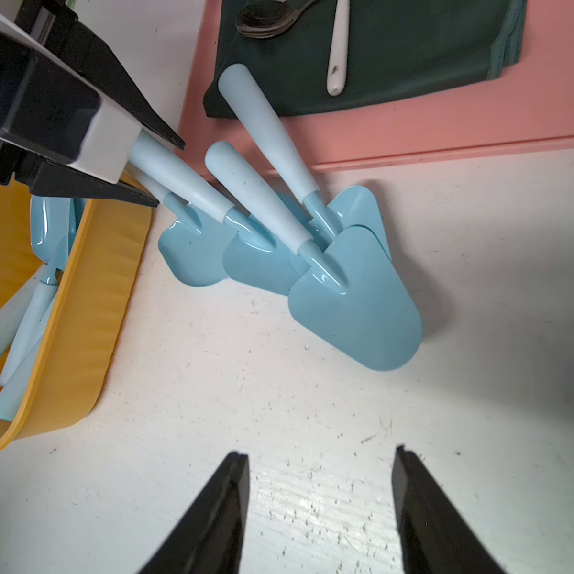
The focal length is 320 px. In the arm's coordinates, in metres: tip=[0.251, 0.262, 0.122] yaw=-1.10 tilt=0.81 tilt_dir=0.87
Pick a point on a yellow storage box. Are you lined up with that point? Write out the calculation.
Yellow storage box: at (94, 318)
Spot straight below the gripper: (388, 421)
Gap right in the image ~ -0.234 m
Gap up in the image ~ 0.065 m
Image right, in the arm's axes = (cos(yaw), sin(yaw)) = (cos(-1.10), sin(-1.10)) = (0.454, -0.891)
Image up, in the arm's axes = (-sin(yaw), cos(yaw)) = (0.891, 0.454)
Move = gap right * image right + gap up * image up = -0.234 * (0.454, -0.891) + 0.065 * (0.891, 0.454) = (-0.048, 0.238) m
New position = tip + move = (0.251, 0.262) + (-0.048, 0.238) = (0.203, 0.500) m
Length of the move = sqrt((-0.048)**2 + 0.238**2) = 0.243 m
Lined up (within 0.02 m)? 0.243 >= 0.02, so no
